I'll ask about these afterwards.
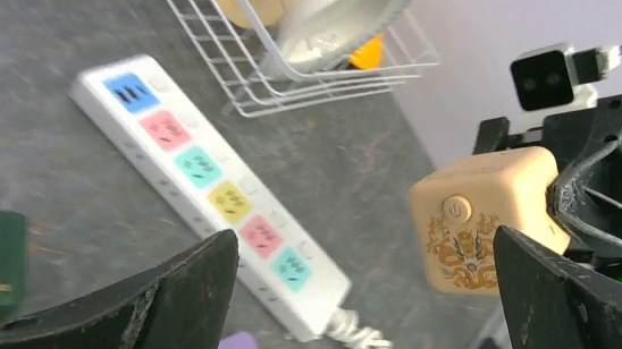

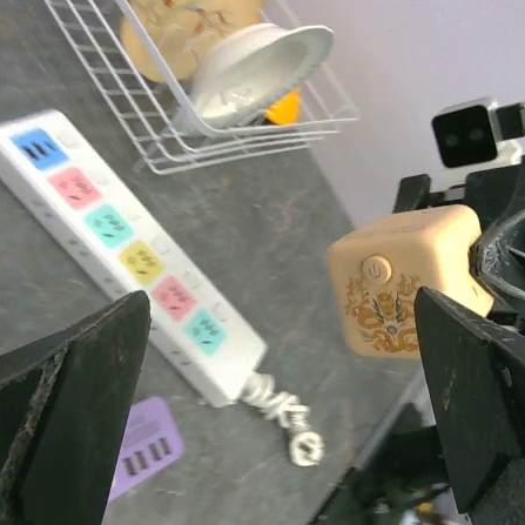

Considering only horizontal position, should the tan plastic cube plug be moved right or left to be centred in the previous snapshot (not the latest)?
Left.
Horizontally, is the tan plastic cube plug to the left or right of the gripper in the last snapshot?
Right.
